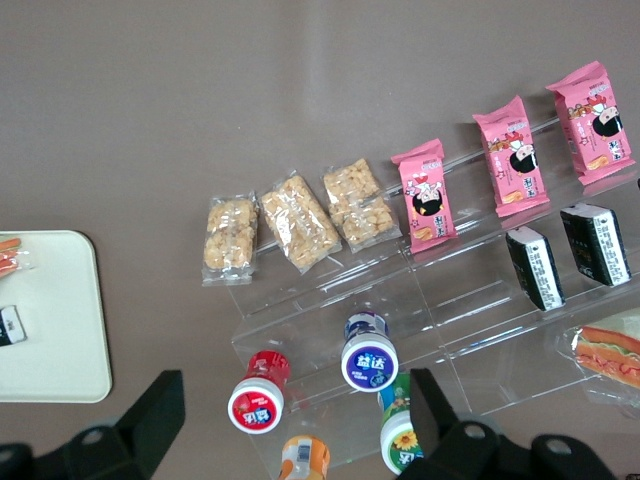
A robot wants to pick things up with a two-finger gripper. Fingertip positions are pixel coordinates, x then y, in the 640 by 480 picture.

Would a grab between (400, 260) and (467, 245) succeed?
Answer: No

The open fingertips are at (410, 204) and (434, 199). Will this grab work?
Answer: No

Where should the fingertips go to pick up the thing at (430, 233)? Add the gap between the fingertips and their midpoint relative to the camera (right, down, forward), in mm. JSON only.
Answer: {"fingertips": [[395, 208], [450, 195]], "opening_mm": 68, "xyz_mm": [119, -47, 468]}

